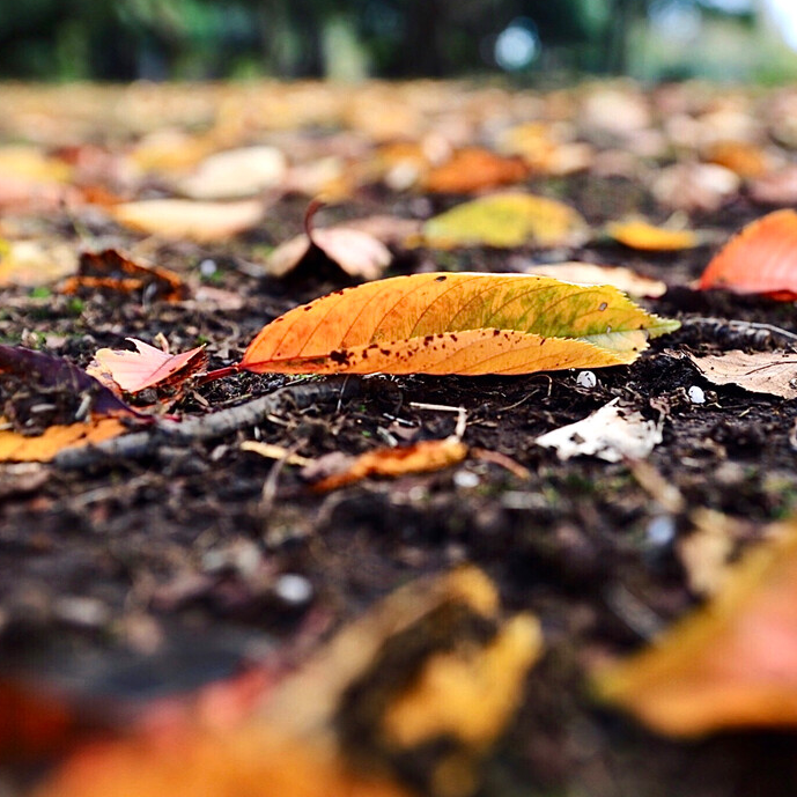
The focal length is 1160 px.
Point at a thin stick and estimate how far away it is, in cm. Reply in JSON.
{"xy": [196, 426], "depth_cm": 21.7}
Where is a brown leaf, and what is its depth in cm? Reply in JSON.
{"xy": [388, 463], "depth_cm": 20.4}
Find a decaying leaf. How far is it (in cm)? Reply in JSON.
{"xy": [456, 327], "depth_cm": 23.1}
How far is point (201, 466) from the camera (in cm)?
20.7
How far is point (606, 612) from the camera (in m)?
0.17
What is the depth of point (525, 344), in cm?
23.0
